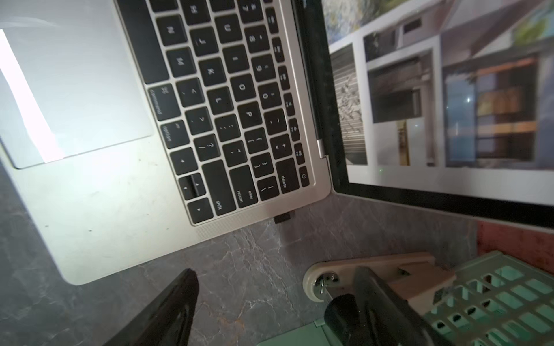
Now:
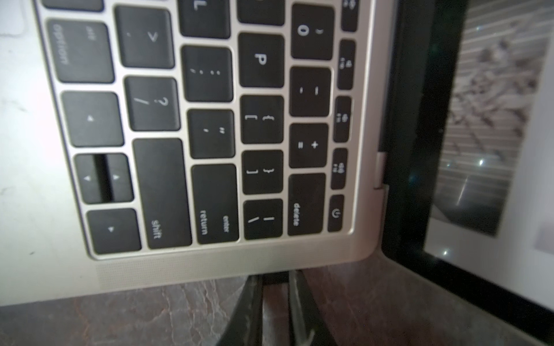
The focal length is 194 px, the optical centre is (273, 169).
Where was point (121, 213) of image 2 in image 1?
[202, 200]
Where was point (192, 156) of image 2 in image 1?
[228, 166]
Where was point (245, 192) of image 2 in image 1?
[256, 176]
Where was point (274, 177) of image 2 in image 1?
[268, 166]
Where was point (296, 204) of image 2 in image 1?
[282, 176]
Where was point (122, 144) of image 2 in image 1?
[197, 168]
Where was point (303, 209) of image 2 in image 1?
[286, 178]
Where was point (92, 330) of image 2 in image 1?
[194, 269]
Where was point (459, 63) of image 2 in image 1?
[336, 93]
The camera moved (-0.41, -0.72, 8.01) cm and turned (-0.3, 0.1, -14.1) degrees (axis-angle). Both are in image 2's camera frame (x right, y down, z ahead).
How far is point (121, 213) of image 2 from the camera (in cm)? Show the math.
In image 1: (202, 200)
Lens distortion: small
Corrected for the turn = (202, 200) rotated by (0.3, -0.1, 14.1) degrees = (196, 181)
Parallax in x = 196 - 121 = 75 px
Pixels from centre = 196 - 273 = -77 px
Depth = (focal length * move right - pixels from centre * move ahead) / parallax = (194 * (-0.41) - (-77) * 8.01) / 75 = (-79.54 - (-616.77)) / 75 = 537.23 / 75 = 7.2 cm
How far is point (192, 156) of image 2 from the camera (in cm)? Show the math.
In image 1: (228, 166)
Lens distortion: small
Corrected for the turn = (228, 166) rotated by (0.3, -0.1, 14.1) degrees = (230, 154)
Parallax in x = 230 - 192 = 38 px
Pixels from centre = 230 - 273 = -43 px
Depth = (focal length * move right - pixels from centre * move ahead) / parallax = (194 * (-0.41) - (-43) * 8.01) / 38 = (-79.54 - (-344.43)) / 38 = 264.89 / 38 = 7.0 cm
